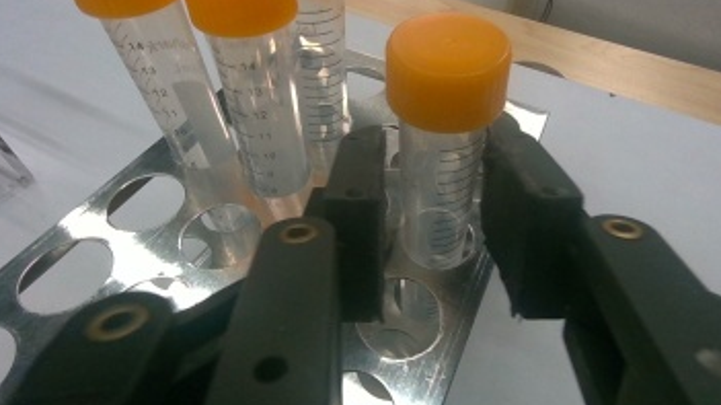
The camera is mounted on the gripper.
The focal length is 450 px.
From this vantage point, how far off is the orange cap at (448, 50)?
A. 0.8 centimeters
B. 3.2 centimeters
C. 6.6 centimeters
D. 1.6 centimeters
C
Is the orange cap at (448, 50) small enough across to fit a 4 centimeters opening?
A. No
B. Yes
B
